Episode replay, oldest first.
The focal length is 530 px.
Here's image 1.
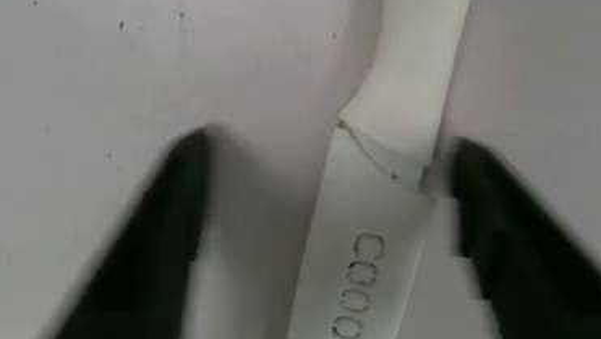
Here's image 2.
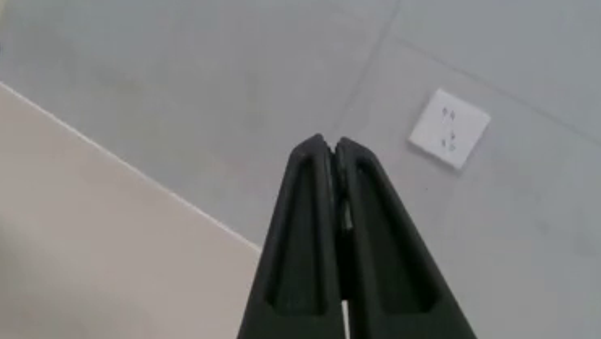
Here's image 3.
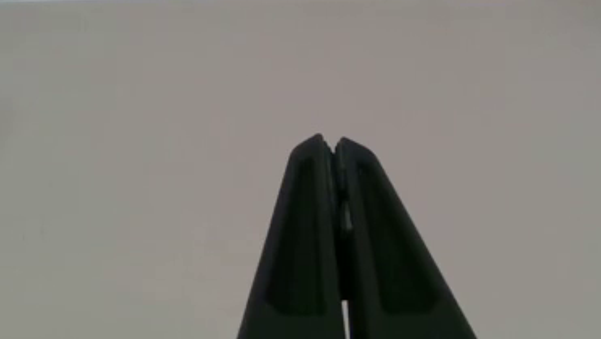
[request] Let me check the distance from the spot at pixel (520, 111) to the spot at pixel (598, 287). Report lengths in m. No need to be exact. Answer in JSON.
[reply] {"result_m": 0.19}
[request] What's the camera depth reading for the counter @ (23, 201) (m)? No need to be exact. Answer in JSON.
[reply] {"result_m": 0.43}
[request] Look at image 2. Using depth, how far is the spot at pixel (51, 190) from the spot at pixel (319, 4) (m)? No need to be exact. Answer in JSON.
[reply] {"result_m": 0.42}
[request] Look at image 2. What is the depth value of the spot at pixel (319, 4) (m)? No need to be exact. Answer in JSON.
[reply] {"result_m": 0.70}
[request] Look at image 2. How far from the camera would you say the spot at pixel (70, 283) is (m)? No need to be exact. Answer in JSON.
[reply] {"result_m": 0.56}
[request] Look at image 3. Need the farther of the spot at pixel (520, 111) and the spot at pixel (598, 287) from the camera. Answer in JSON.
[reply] {"result": "spot at pixel (520, 111)"}
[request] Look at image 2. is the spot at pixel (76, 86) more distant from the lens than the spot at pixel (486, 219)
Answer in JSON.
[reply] {"result": true}
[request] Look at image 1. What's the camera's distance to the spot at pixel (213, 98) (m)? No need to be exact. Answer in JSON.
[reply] {"result_m": 0.12}
